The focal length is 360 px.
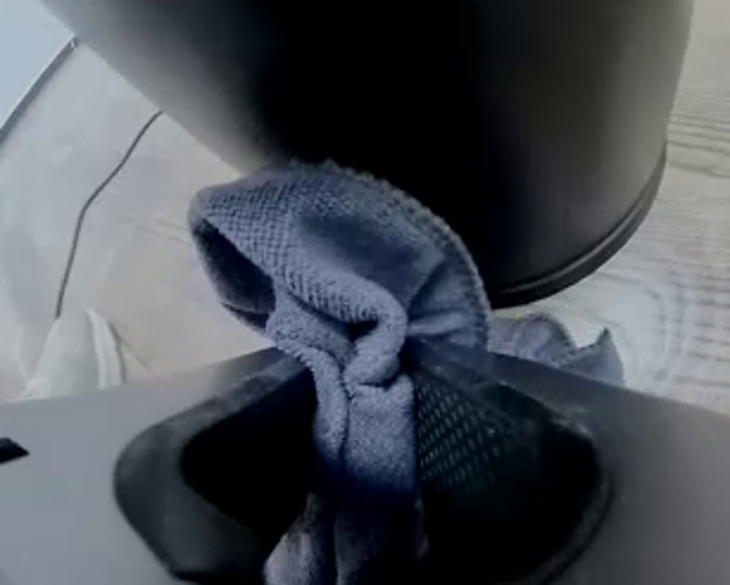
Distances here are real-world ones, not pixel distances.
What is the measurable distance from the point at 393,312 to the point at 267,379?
0.120ft

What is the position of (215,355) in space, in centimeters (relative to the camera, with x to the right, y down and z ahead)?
(-9.7, 4.5, 23.7)

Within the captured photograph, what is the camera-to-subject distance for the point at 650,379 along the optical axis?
0.13m

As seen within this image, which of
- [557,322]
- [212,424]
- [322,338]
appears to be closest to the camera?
[212,424]

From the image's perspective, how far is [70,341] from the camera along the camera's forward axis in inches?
10.48

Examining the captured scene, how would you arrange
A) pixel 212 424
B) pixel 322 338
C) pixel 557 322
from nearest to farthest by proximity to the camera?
pixel 212 424, pixel 322 338, pixel 557 322

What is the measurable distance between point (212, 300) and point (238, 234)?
0.18m

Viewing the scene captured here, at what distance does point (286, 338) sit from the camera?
0.326 ft

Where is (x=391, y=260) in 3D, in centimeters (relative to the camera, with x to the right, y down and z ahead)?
(0.7, -0.9, 10.0)

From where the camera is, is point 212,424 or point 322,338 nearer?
point 212,424

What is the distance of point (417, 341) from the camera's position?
0.353 ft

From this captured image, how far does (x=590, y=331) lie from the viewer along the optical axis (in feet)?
0.47

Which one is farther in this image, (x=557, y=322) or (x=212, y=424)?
(x=557, y=322)

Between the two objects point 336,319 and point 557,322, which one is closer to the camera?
point 336,319

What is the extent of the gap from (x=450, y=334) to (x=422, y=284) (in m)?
0.02

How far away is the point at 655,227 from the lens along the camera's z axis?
137 mm

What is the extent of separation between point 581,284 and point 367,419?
0.11 m

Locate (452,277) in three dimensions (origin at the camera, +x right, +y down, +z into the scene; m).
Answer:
(0.026, -0.004, 0.106)

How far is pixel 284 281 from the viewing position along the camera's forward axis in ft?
0.30

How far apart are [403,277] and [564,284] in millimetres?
90

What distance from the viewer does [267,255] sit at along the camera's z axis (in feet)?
0.29

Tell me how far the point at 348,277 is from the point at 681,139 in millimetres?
180

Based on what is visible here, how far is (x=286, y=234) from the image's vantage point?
0.09 metres
